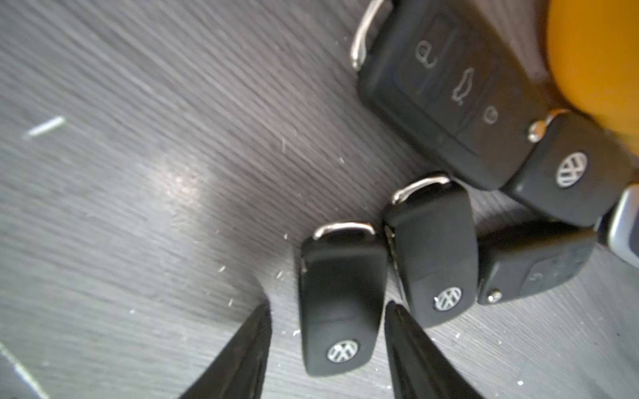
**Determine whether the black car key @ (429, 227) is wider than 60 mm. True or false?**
false

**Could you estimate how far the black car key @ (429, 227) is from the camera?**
77 mm

